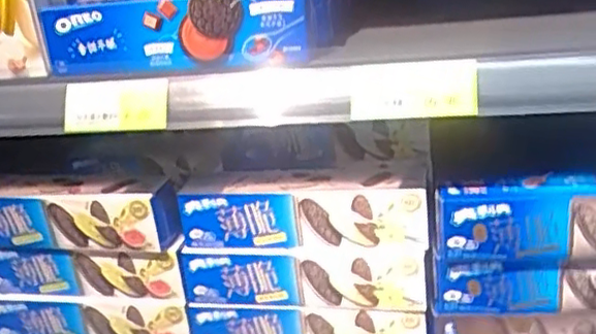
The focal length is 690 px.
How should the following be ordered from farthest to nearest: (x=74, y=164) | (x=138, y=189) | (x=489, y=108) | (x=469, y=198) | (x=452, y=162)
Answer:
1. (x=74, y=164)
2. (x=452, y=162)
3. (x=138, y=189)
4. (x=469, y=198)
5. (x=489, y=108)

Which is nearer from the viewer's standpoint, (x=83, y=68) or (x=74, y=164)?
(x=83, y=68)

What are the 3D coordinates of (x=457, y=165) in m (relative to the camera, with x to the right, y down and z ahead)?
(0.171, -0.002, 0.739)

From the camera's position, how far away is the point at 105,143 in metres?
0.906

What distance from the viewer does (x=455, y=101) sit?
0.471m

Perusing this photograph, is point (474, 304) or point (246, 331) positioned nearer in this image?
point (474, 304)

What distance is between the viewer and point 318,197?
22.77 inches

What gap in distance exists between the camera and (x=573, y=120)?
47.7 cm

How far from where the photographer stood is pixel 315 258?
58.7 cm

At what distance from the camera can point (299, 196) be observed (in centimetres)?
57.9

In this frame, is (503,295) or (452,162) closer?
(503,295)

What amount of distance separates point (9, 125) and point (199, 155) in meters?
0.310

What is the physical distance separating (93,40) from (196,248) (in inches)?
7.88

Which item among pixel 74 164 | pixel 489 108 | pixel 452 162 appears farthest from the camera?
pixel 74 164

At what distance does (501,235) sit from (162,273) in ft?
0.978

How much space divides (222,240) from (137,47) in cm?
18.3

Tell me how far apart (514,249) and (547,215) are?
0.039 meters

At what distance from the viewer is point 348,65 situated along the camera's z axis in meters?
0.497

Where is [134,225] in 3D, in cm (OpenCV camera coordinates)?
(-14.3, 5.1, 60.1)

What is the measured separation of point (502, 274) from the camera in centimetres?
54.8

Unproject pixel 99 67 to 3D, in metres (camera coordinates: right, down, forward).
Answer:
(-0.157, -0.079, 0.540)

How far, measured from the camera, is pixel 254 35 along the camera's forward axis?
1.665 ft

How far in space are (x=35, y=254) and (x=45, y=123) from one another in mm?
164
